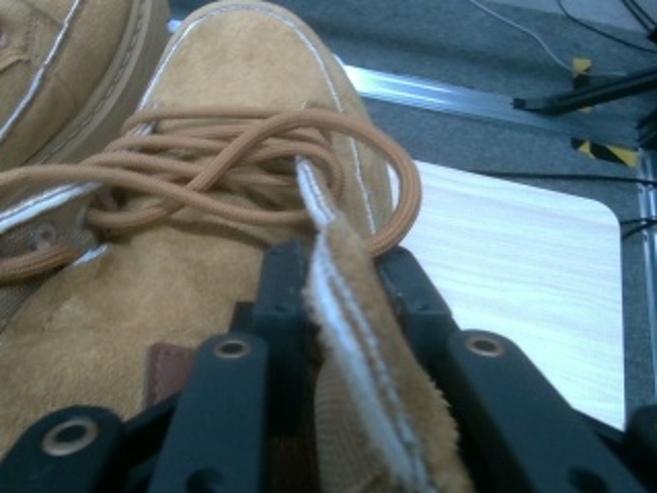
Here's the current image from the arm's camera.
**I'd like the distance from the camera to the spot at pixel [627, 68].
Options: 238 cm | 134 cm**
134 cm

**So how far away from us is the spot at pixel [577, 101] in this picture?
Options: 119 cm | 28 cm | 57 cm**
119 cm

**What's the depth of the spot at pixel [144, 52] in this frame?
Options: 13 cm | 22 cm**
22 cm

